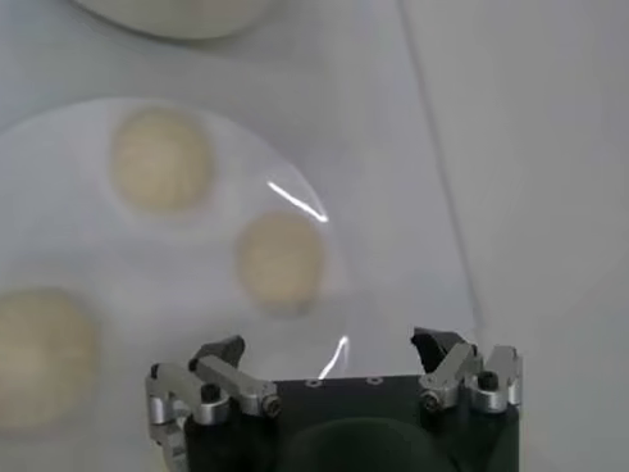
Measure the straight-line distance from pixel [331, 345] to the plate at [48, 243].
9.8 in.
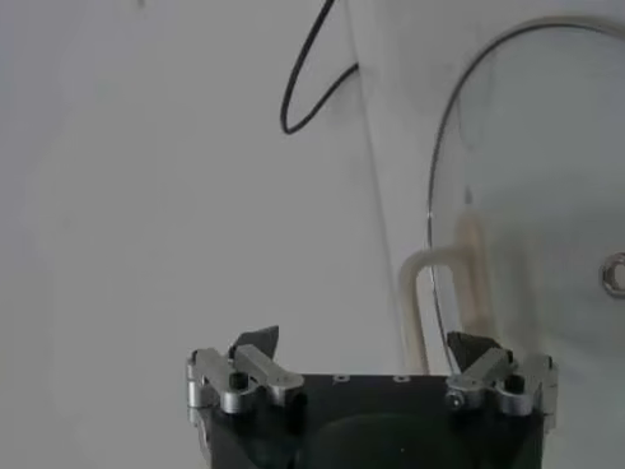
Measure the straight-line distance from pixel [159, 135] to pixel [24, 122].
6.1 in.
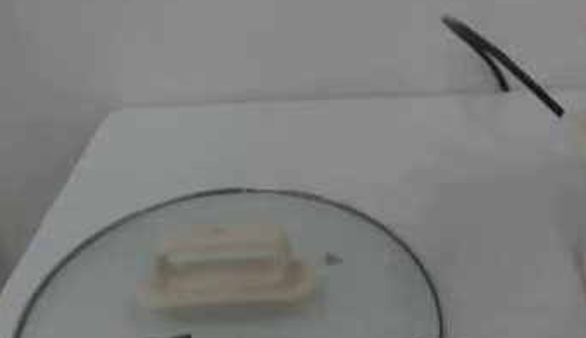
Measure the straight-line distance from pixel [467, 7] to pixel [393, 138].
6.5 in.
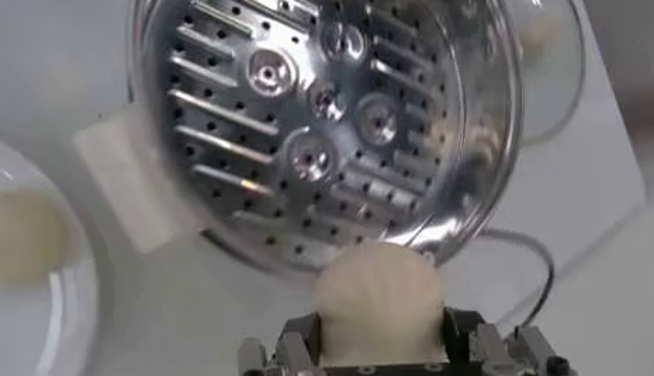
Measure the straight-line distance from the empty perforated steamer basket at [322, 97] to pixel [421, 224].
5.4 in.
